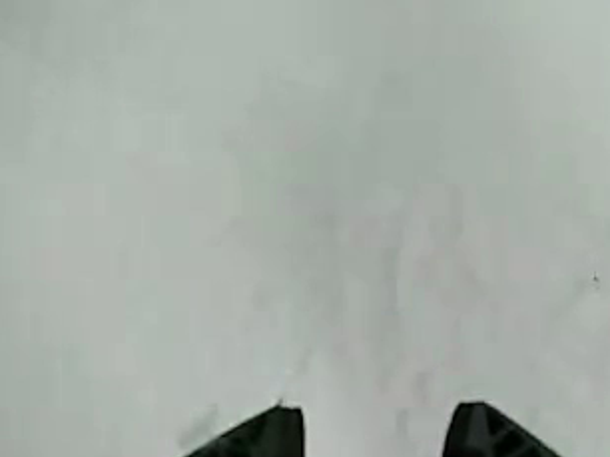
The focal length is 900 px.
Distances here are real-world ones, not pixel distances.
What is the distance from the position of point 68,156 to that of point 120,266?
42 millimetres

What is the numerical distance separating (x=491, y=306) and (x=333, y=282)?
0.056 m

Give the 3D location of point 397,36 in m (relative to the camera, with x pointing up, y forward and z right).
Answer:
(0.068, 0.328, 0.033)

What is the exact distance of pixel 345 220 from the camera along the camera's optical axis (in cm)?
31.6

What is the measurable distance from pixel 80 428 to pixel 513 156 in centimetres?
17.7

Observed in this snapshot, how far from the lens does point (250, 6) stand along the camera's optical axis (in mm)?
329

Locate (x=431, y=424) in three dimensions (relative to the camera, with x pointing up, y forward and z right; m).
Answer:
(-0.067, 0.304, 0.044)

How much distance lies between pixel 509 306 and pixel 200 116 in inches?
5.00

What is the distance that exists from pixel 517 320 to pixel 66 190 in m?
0.163

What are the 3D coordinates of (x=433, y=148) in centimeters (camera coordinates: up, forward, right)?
(2.8, 32.1, 4.6)

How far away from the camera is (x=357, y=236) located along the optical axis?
31.5 cm

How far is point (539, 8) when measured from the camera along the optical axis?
0.329 meters

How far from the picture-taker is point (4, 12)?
0.329 m

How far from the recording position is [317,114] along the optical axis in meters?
0.323

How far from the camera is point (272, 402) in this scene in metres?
0.305

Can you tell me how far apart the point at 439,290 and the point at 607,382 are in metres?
0.067

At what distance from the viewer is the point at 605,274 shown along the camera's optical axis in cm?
31.3

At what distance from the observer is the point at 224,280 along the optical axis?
31.3 cm
